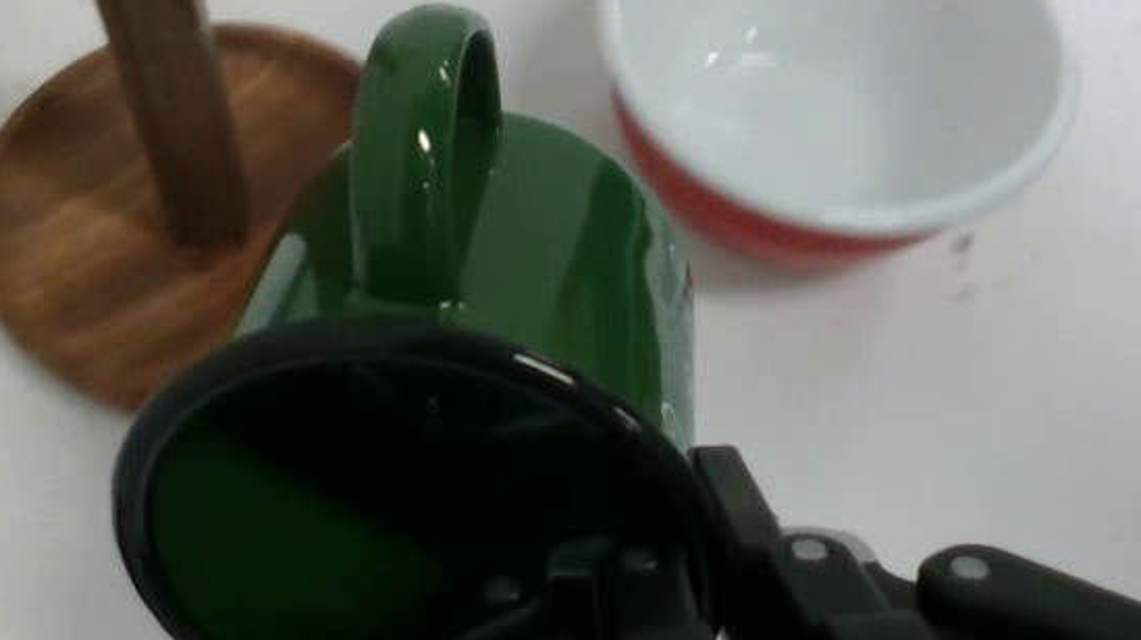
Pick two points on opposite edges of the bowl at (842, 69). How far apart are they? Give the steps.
Physical size ~ 14.5 cm
Edge pixels: (609, 71), (1075, 71)
Size in the image = 1075 - 609 = 466 px
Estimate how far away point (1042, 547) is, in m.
0.390
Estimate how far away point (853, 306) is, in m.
0.421
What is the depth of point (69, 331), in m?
0.385
